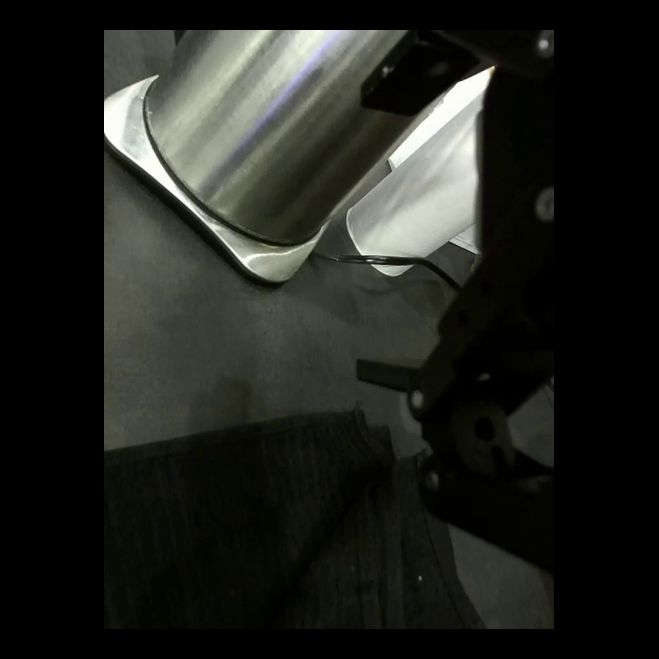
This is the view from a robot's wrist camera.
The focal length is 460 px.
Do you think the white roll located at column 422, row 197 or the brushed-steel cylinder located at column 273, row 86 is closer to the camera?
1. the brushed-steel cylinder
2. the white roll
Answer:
1
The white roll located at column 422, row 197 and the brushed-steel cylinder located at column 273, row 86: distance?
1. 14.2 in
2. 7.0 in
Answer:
2
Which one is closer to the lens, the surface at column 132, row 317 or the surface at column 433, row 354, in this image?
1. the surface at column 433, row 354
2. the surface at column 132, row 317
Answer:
1
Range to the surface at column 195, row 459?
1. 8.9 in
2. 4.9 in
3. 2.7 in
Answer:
1
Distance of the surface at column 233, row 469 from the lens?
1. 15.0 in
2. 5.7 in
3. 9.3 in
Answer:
3
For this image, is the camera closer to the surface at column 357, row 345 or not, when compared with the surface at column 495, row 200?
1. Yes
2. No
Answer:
2
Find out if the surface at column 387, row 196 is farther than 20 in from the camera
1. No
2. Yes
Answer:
1
